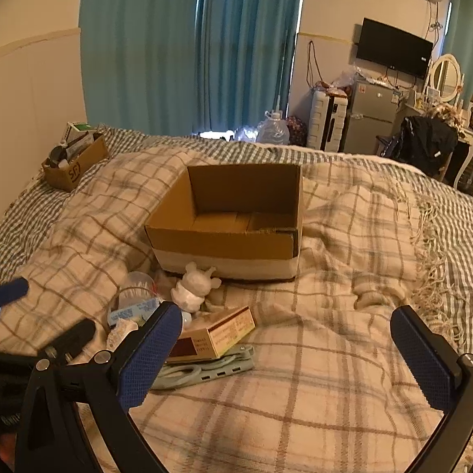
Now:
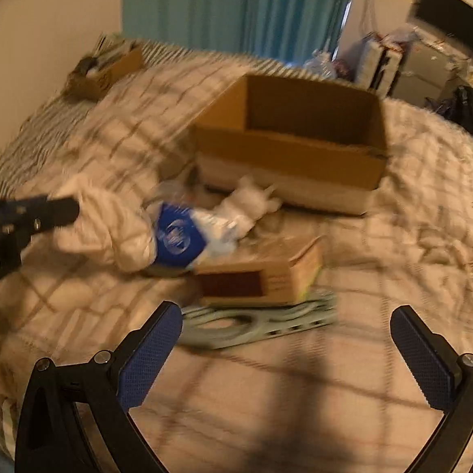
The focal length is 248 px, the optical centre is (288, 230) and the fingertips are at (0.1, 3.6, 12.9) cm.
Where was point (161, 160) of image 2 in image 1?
[128, 253]
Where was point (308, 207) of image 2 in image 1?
[245, 279]
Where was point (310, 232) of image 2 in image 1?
[247, 300]
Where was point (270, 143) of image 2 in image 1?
[202, 236]
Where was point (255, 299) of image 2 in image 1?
[192, 356]
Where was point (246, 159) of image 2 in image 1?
[187, 250]
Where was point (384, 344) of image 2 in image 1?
[290, 382]
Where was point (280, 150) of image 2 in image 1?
[211, 241]
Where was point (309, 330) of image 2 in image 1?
[231, 375]
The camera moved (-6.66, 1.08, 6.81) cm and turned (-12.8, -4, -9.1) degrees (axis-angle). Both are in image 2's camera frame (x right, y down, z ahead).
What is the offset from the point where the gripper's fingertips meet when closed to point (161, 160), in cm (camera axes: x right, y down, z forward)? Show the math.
In image 1: (128, 253)
Lens distortion: too large to triangulate
Depth by eye ≈ 28.1 cm
Right of the camera ≈ -16.3 cm
Down from the camera ≈ -9.0 cm
From the fingertips = (right, down, depth) - fingertips = (-16.3, -9.0, 28.1) - (0.1, 3.6, 12.9) = (-16.4, -12.6, 15.2) cm
Would the fingertips close on that exact spot? no
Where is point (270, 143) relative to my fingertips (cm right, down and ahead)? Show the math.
In image 1: (202, 236)
Lens distortion: too large to triangulate
Depth by eye ≈ 24.3 cm
Right of the camera ≈ -1.8 cm
Down from the camera ≈ -8.9 cm
From the fingertips = (right, down, depth) - fingertips = (-1.8, -8.9, 24.3) - (0.1, 3.6, 12.9) = (-1.9, -12.5, 11.4) cm
Would the fingertips close on that exact spot? no
